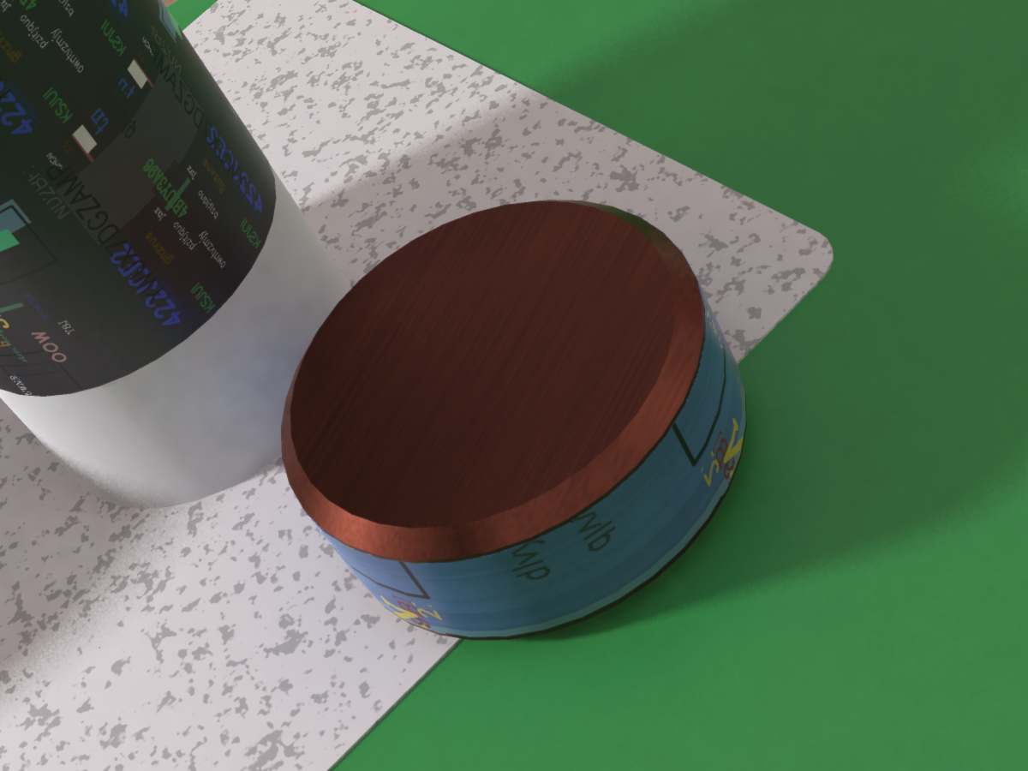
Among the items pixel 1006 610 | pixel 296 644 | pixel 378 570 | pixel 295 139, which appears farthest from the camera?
pixel 295 139

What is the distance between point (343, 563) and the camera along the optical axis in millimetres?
386

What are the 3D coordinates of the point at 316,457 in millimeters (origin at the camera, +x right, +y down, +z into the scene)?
(-36, 13, 357)

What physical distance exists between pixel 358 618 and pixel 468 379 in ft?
0.18

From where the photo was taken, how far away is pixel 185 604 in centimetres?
39.6

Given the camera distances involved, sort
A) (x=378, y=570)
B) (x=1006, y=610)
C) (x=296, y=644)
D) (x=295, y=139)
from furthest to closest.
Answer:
(x=295, y=139), (x=296, y=644), (x=378, y=570), (x=1006, y=610)

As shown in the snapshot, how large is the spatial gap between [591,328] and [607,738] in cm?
7.3

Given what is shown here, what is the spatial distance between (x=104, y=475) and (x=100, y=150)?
85 millimetres

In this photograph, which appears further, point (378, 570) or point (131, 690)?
point (131, 690)

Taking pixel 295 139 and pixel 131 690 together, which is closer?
pixel 131 690

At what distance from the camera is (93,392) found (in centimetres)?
38.7

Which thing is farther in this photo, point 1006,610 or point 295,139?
point 295,139

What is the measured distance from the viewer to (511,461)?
33.8 centimetres

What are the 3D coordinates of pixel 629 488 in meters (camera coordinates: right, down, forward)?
(0.020, 0.018, 0.333)

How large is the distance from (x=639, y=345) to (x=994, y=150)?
0.317 ft

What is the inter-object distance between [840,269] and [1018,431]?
0.06m

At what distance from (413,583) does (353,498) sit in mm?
19

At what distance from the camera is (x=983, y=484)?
1.118 ft

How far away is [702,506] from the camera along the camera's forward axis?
349mm

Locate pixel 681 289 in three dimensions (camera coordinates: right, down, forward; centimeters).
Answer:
(3.0, -1.7, 35.0)

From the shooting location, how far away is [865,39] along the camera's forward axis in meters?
0.42

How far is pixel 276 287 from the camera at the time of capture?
398 mm

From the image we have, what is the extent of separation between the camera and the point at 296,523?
0.40m
